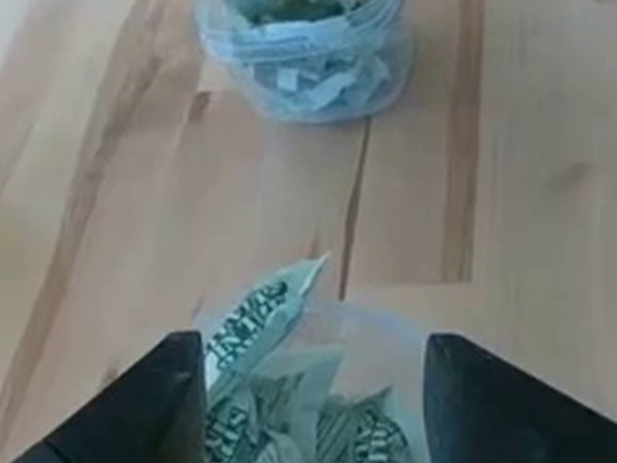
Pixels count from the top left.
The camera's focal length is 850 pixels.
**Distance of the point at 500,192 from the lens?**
12.2 inches

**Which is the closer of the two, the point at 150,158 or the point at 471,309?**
the point at 471,309

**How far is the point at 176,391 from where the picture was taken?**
3.4 inches

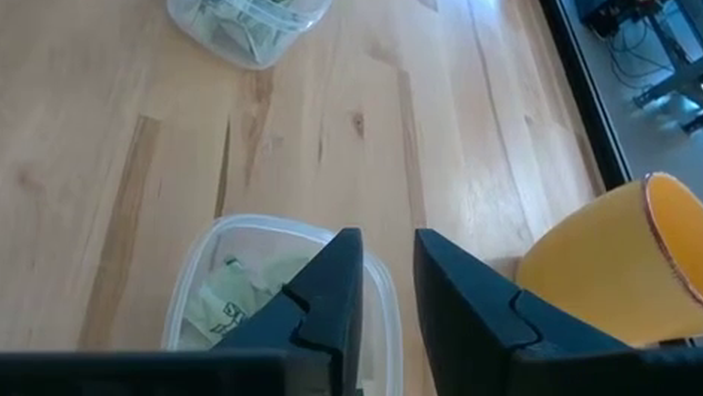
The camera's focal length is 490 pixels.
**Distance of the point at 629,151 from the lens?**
103.7 inches

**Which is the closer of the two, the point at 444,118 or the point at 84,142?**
the point at 84,142

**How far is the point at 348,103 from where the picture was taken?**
12.4 inches

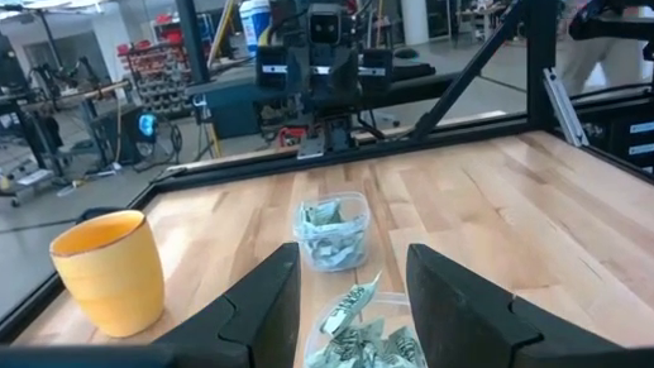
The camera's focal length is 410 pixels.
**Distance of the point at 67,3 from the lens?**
124.2 inches

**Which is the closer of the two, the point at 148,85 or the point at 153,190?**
the point at 153,190

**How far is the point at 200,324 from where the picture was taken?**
2.5 inches

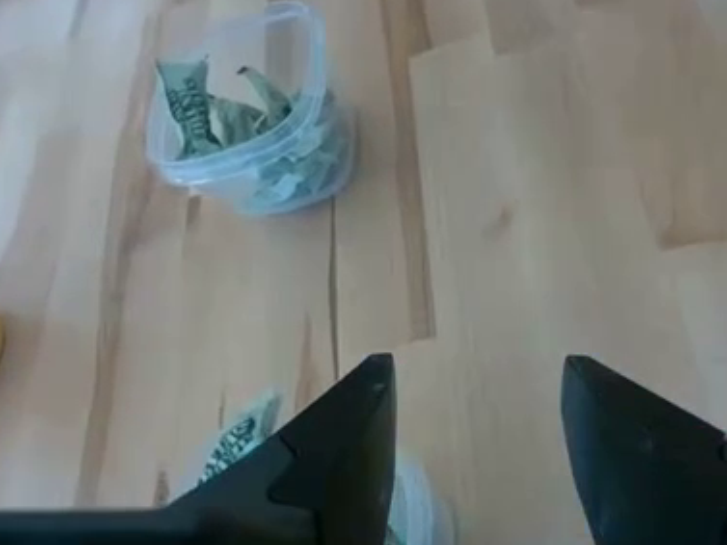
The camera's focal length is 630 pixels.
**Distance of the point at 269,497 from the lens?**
2.4 inches

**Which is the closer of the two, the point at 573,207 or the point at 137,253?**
the point at 573,207

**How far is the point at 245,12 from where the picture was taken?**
15.7 inches

